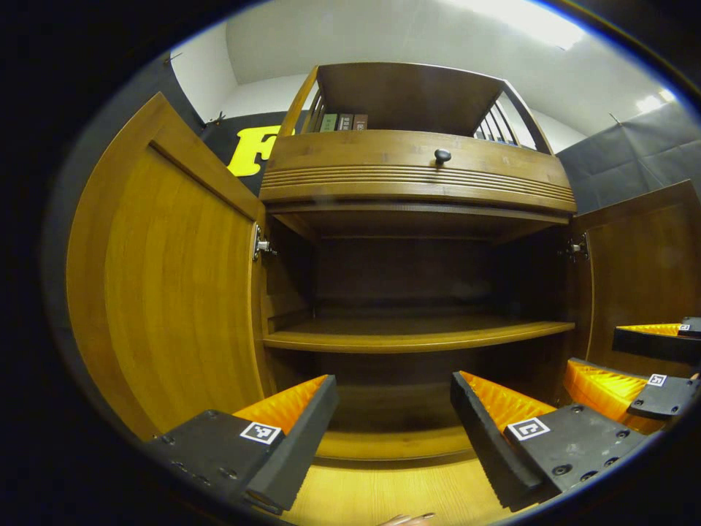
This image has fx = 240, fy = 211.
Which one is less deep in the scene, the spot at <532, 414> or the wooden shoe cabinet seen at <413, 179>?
the spot at <532, 414>

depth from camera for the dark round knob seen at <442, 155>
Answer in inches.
approx. 11.9 inches

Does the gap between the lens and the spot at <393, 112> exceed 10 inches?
yes

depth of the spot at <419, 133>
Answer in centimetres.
approx. 33.8 centimetres

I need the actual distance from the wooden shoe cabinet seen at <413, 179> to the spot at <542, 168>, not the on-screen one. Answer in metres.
approx. 0.268 metres

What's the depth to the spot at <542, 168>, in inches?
approx. 11.5 inches

